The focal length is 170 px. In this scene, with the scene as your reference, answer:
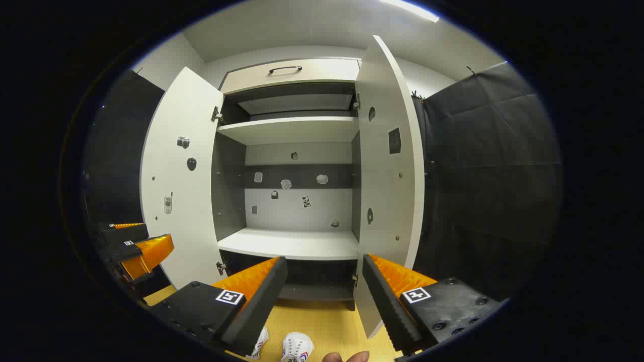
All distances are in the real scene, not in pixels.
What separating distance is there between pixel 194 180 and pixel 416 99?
1.539m

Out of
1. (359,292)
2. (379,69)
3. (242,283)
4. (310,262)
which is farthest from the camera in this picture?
(310,262)

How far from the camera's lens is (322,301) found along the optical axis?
0.401m

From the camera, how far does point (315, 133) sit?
596mm

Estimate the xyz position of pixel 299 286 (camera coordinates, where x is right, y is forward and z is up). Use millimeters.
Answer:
(-87, 485, -448)

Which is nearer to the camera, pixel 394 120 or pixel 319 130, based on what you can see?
pixel 394 120

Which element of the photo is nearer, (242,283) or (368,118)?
(242,283)

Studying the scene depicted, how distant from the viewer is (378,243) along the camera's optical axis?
10.71 inches

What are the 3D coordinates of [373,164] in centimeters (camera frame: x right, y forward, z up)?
(11.1, 33.5, 4.1)

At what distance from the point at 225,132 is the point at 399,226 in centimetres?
61.3

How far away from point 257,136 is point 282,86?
25.3 cm

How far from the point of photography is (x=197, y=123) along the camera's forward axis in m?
0.338

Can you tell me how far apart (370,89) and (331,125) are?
215mm

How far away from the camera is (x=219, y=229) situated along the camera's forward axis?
1.577 ft

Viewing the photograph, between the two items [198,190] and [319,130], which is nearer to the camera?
[198,190]

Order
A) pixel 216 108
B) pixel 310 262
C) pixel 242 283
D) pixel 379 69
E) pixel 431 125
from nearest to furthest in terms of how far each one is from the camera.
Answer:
1. pixel 242 283
2. pixel 379 69
3. pixel 216 108
4. pixel 310 262
5. pixel 431 125

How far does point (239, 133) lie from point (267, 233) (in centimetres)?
48.2

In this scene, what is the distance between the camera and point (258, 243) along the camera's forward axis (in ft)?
1.671

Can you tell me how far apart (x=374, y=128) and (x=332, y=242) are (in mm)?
448

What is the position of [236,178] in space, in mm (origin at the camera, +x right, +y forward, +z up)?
(-375, 639, 12)

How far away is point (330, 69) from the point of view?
1.439 feet

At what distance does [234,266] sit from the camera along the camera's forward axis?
1.666 feet

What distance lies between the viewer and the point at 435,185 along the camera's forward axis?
0.912 m
